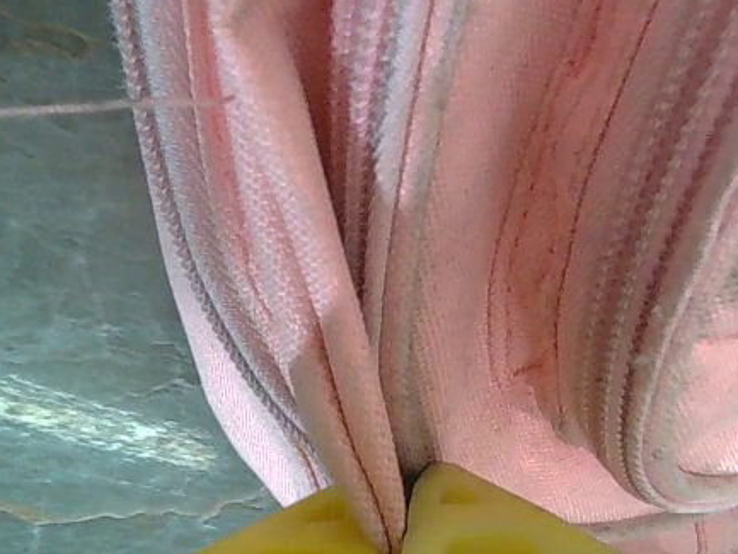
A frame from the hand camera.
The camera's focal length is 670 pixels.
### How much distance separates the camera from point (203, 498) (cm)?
18cm

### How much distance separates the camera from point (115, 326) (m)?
0.15m

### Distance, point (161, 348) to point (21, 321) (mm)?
31mm

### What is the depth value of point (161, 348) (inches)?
6in

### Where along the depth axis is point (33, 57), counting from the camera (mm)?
127mm

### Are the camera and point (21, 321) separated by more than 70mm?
Yep

